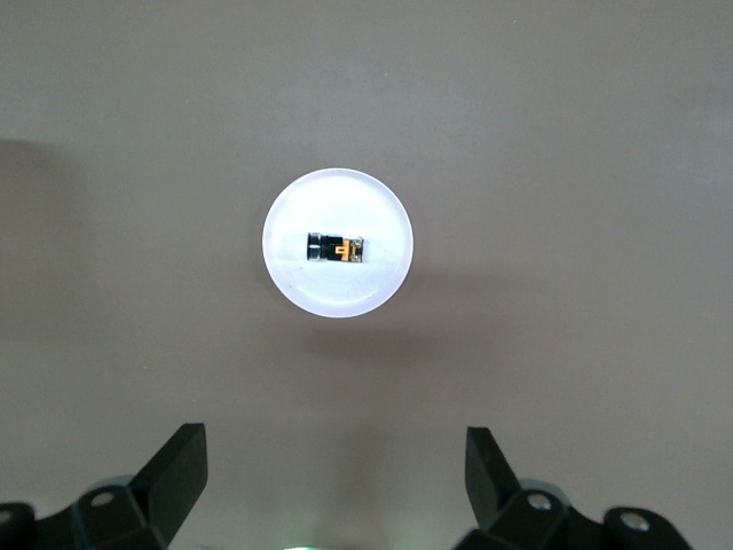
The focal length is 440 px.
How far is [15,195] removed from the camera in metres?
0.55

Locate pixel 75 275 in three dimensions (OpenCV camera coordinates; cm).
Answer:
(-38.4, -0.2, 57.4)

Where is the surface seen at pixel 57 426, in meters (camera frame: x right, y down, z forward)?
(-0.437, 0.210, 0.615)

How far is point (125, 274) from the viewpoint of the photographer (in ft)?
1.88

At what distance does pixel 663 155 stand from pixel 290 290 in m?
0.50

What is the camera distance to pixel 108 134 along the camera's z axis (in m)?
0.54

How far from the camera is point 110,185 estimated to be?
1.810 feet

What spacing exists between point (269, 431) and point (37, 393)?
324 millimetres

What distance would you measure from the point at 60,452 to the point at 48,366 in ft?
0.42

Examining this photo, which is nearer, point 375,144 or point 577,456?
point 375,144

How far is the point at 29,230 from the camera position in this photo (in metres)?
0.56

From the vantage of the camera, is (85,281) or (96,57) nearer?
(96,57)

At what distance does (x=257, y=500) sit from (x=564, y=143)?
2.097ft

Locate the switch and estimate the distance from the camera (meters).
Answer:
[337,249], 0.528 meters

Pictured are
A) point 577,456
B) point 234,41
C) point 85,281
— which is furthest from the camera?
point 577,456

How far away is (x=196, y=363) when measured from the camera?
598mm

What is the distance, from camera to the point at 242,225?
0.56m

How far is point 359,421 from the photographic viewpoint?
61.4 cm
